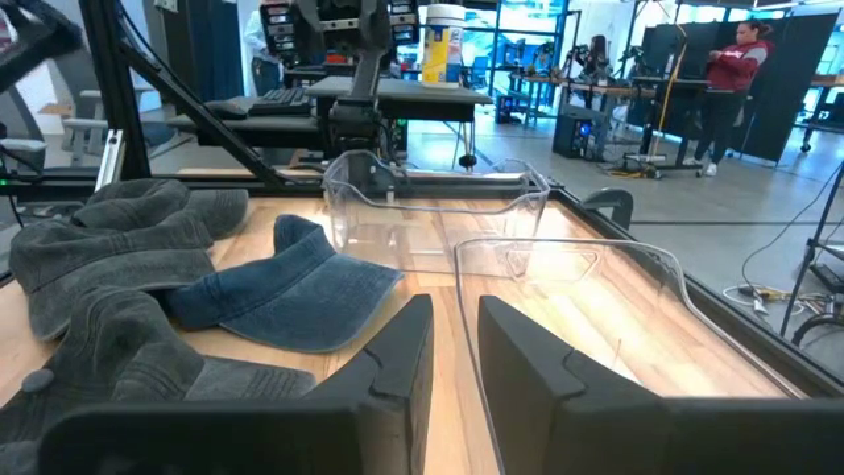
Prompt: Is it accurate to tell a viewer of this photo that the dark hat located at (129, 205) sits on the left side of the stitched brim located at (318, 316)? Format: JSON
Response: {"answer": "yes"}

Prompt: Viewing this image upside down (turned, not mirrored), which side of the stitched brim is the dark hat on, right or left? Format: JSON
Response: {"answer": "right"}

